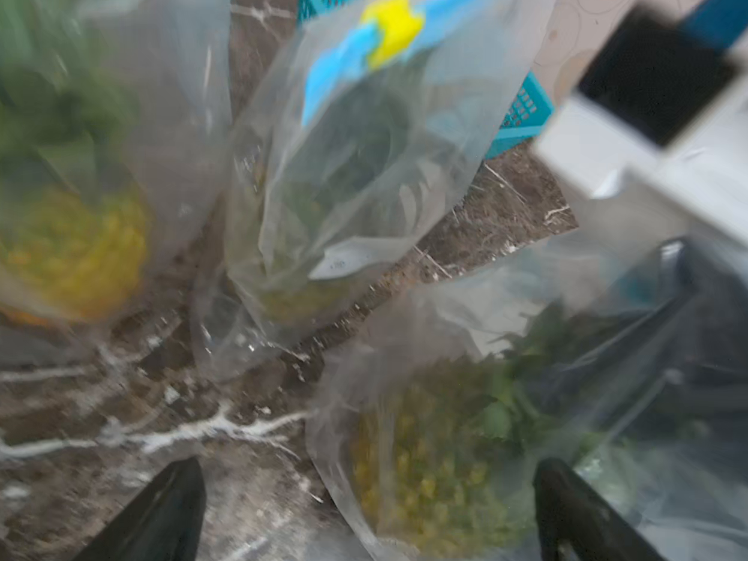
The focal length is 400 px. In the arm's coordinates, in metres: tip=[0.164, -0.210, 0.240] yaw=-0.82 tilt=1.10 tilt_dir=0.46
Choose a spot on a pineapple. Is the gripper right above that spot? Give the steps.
Pineapple: pixel (30, 115)
Spot straight below the gripper: (193, 507)
Offset right in the image ≈ -0.112 m
Offset up in the image ≈ 0.116 m
Image right, in the arm's axes = (cos(yaw), sin(yaw)) = (cos(-0.82), sin(-0.82)) = (0.682, -0.731)
Image up, in the arm's axes = (-sin(yaw), cos(yaw)) = (0.731, 0.682)
Move = offset right × image right + offset up × image up = -0.112 × (0.682, -0.731) + 0.116 × (0.731, 0.682) = (0.008, 0.161) m
New position = tip + move = (0.164, -0.210) + (0.008, 0.161) = (0.172, -0.049) m
Distance to move = √(0.008² + 0.161²) = 0.161 m
Lined up (within 0.02 m)? 0.161 ≥ 0.02, so no
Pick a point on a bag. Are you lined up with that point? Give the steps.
Bag: pixel (10, 30)
Spot straight below the gripper: (193, 507)
Offset right in the image ≈ -0.121 m
Offset up in the image ≈ 0.131 m
Image right, in the arm's axes = (cos(yaw), sin(yaw)) = (cos(-0.82), sin(-0.82)) = (0.682, -0.731)
Image up, in the arm's axes = (-sin(yaw), cos(yaw)) = (0.731, 0.682)
Move = offset right × image right + offset up × image up = -0.121 × (0.682, -0.731) + 0.131 × (0.731, 0.682) = (0.013, 0.178) m
New position = tip + move = (0.164, -0.210) + (0.013, 0.178) = (0.177, -0.032) m
Distance to move = √(0.013² + 0.178²) = 0.178 m
Lined up (within 0.02 m)? 0.178 ≥ 0.02, so no
